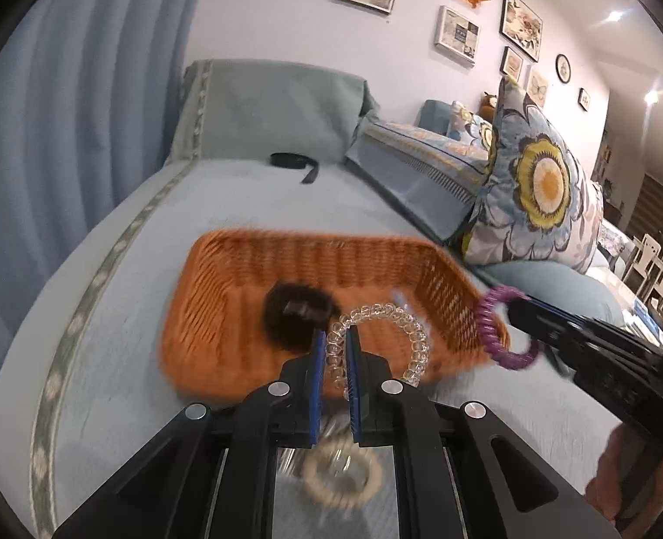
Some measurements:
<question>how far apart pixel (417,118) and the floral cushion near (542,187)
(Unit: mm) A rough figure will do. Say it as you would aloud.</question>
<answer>one thousand one hundred fifty-one millimetres</answer>
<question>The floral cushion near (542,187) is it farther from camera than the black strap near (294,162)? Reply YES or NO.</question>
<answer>NO</answer>
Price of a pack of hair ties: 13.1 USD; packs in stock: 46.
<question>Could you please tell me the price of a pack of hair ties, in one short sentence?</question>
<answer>A pack of hair ties costs 13.1 USD.</answer>
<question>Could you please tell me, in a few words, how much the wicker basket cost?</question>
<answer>Sorry, the photo can't show that.</answer>
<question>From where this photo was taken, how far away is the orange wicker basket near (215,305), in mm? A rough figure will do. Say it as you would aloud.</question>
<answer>two hundred forty-two millimetres</answer>
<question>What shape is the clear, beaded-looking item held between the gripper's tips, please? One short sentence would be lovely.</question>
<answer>It is shaped like a ring.</answer>
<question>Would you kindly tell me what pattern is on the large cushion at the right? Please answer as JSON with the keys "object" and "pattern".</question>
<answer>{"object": "large cushion", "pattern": "floral"}</answer>
